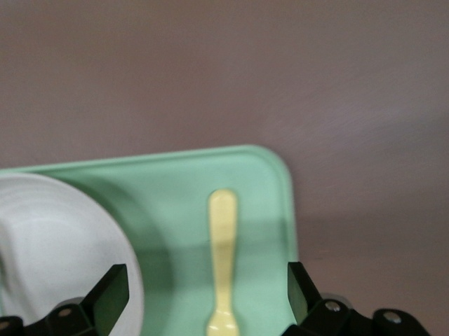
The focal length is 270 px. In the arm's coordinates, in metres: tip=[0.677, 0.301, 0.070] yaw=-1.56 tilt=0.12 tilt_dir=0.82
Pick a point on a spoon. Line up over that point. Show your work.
Spoon: pixel (222, 325)
Spot straight below the gripper: (219, 237)
Gap right in the image ~ 0.001 m
Gap up in the image ~ -0.076 m
Image right, in the arm's axes = (cos(yaw), sin(yaw)) = (cos(-1.56), sin(-1.56)) = (0.011, -1.000)
Image up, in the arm's axes = (-sin(yaw), cos(yaw)) = (1.000, 0.011)
Move = gap right * image right + gap up * image up = 0.001 * (0.011, -1.000) + (-0.076) * (1.000, 0.011) = (-0.076, -0.002) m
Target = tip + move = (0.677, 0.301) + (-0.076, -0.002) = (0.601, 0.299) m
Length of the move = sqrt((-0.076)**2 + (-0.002)**2) = 0.076 m
Lined up already (within 0.02 m)? 0.076 >= 0.02, so no
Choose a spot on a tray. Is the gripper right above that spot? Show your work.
Tray: pixel (156, 194)
Spot straight below the gripper: (219, 237)
Gap right in the image ~ -0.054 m
Gap up in the image ~ 0.037 m
Image right, in the arm's axes = (cos(yaw), sin(yaw)) = (cos(-1.56), sin(-1.56)) = (0.011, -1.000)
Image up, in the arm's axes = (-sin(yaw), cos(yaw)) = (1.000, 0.011)
Move = gap right * image right + gap up * image up = -0.054 * (0.011, -1.000) + 0.037 * (1.000, 0.011) = (0.036, 0.054) m
Target = tip + move = (0.677, 0.301) + (0.036, 0.054) = (0.713, 0.355) m
Length of the move = sqrt(0.036**2 + 0.054**2) = 0.065 m
Lined up (within 0.02 m)? 0.065 >= 0.02, so no
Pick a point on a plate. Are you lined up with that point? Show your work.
Plate: pixel (61, 241)
Spot straight below the gripper: (219, 237)
Gap right in the image ~ -0.140 m
Gap up in the image ~ -0.004 m
Image right, in the arm's axes = (cos(yaw), sin(yaw)) = (cos(-1.56), sin(-1.56)) = (0.011, -1.000)
Image up, in the arm's axes = (-sin(yaw), cos(yaw)) = (1.000, 0.011)
Move = gap right * image right + gap up * image up = -0.140 * (0.011, -1.000) + (-0.004) * (1.000, 0.011) = (-0.006, 0.140) m
Target = tip + move = (0.677, 0.301) + (-0.006, 0.140) = (0.671, 0.441) m
Length of the move = sqrt((-0.006)**2 + 0.140**2) = 0.140 m
Lined up (within 0.02 m)? 0.140 >= 0.02, so no
